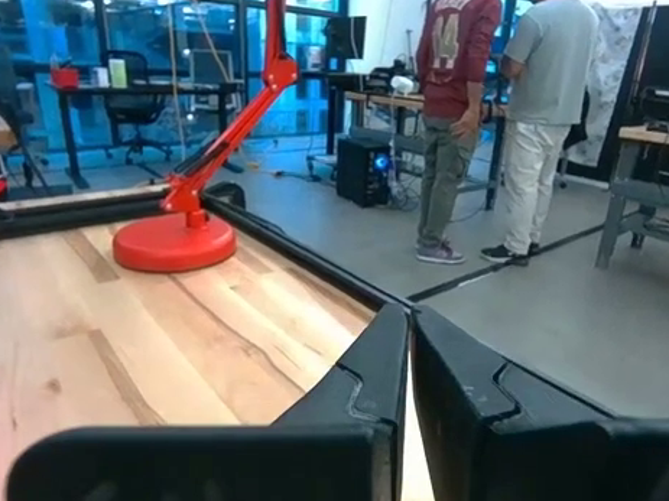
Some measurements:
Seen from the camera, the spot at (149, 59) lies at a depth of 3718 mm.
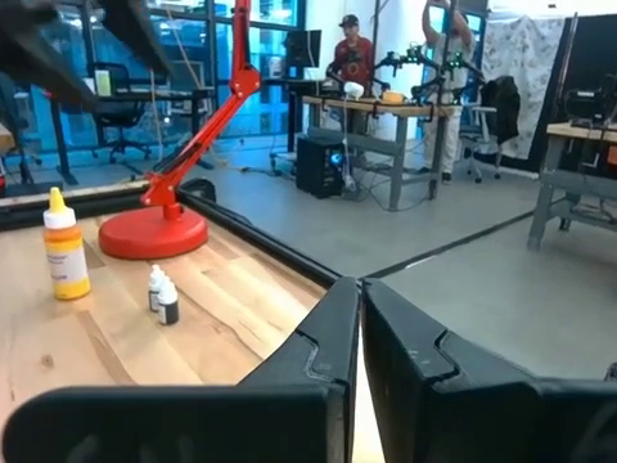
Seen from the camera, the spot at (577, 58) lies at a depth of 3153 mm.
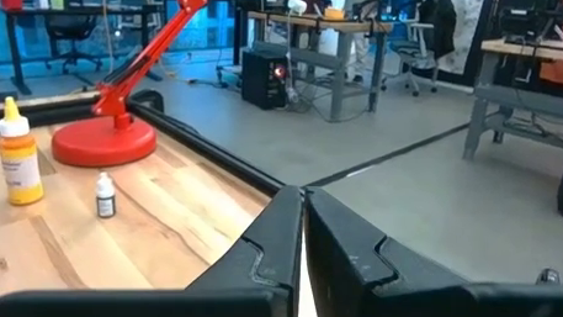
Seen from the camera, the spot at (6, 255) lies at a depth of 365 mm.
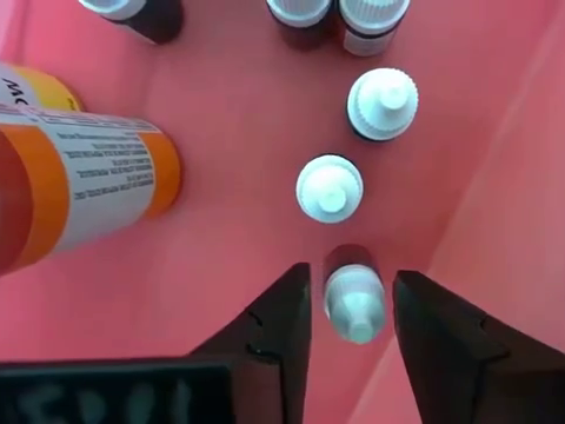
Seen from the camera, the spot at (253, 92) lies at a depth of 133 mm.
